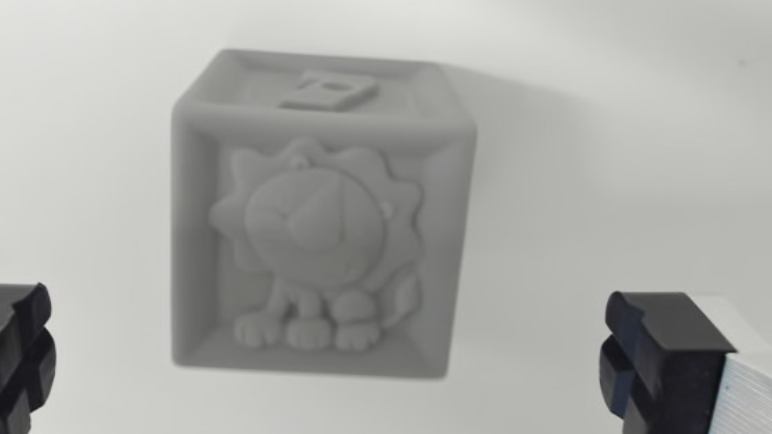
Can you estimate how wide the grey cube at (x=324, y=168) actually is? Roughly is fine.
~5 centimeters.
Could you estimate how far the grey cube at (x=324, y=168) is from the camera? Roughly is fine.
~13 centimeters.
